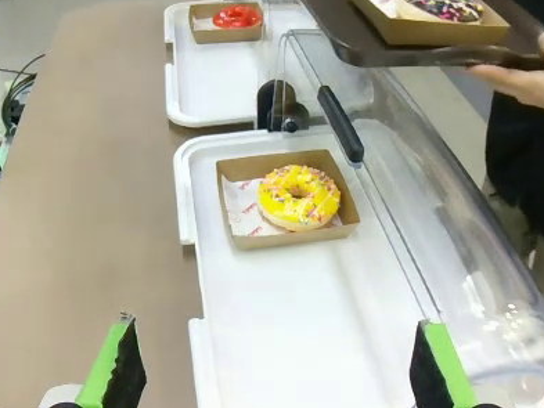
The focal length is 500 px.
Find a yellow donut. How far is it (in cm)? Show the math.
Position in the image: (298, 195)
Endpoints: (259, 198), (339, 198)
Span in the image = 339 − 259 = 80 px
Real span ≈ 9.0 cm
Depth = focal length × real span / span in the image = 500 × 9.0 / 80 = 56.2 cm
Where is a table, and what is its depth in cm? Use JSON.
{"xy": [17, 237], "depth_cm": 56.5}
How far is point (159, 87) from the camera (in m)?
0.81
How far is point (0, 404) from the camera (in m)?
0.41
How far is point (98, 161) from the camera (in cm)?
67.0
